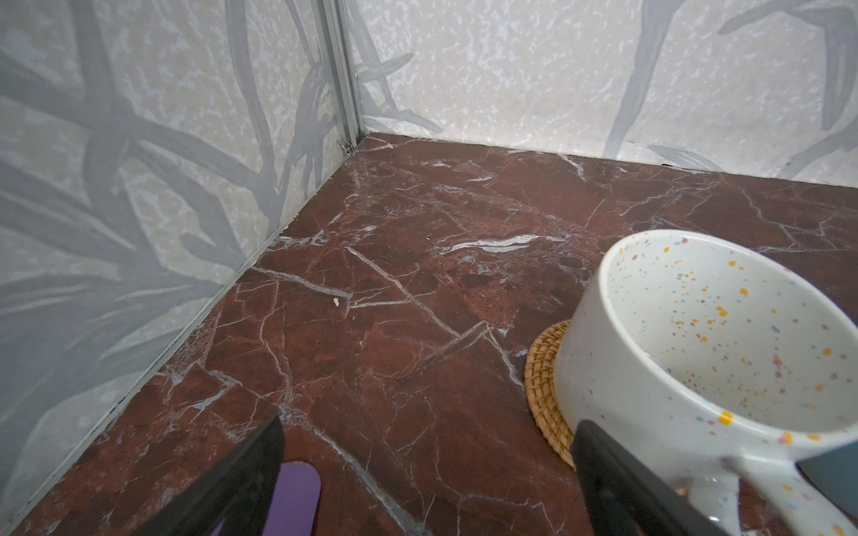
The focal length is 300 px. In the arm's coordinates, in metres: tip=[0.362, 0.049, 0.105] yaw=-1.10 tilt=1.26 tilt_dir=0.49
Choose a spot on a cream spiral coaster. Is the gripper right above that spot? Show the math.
Cream spiral coaster: pixel (552, 425)
Where the gripper would land: (431, 505)
Error right in the image ~ 0.073 m
Error up in the image ~ 0.036 m
Image right, in the arm's axes = (cos(yaw), sin(yaw)) = (cos(-1.10), sin(-1.10)) = (0.454, -0.891)
Image up, in the arm's axes = (-sin(yaw), cos(yaw)) = (0.891, 0.454)
Move = error right * image right + error up * image up = 0.073 * (0.454, -0.891) + 0.036 * (0.891, 0.454) = (0.065, -0.049) m
Goal = tip + move = (0.362, 0.049) + (0.065, -0.049) = (0.427, 0.000) m
Distance to move = sqrt(0.065**2 + (-0.049)**2) = 0.081 m
Lined up (within 0.02 m)? 0.081 >= 0.02, so no
